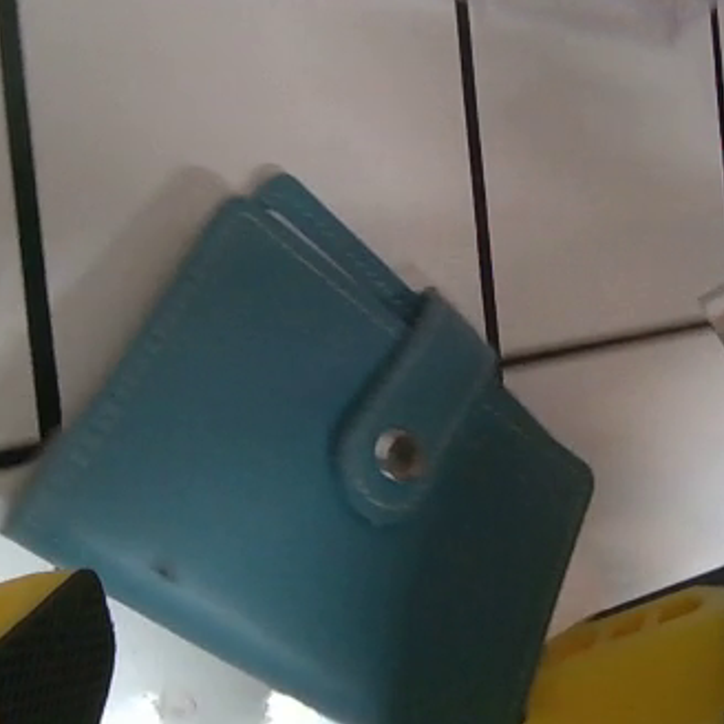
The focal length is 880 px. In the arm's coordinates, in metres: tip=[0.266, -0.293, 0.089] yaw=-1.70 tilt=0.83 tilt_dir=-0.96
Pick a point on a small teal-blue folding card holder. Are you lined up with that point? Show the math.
Small teal-blue folding card holder: pixel (296, 508)
Where the gripper would land if it went straight down: (194, 523)
Error right in the image ≈ 0.019 m
Error up in the image ≈ 0.000 m
Image right, in the arm's axes = (cos(yaw), sin(yaw)) = (cos(-1.70), sin(-1.70)) = (-0.129, -0.992)
Image up, in the arm's axes = (-sin(yaw), cos(yaw)) = (0.992, -0.129)
Move = error right · image right + error up · image up = 0.019 · (-0.129, -0.992) + 0.000 · (0.992, -0.129) = (-0.002, -0.019) m
New position = tip + move = (0.266, -0.293) + (-0.002, -0.019) = (0.264, -0.312) m
Length of the move = √((-0.002)² + (-0.019)²) = 0.019 m
Lined up (within 0.02 m)? 0.019 < 0.02, so yes
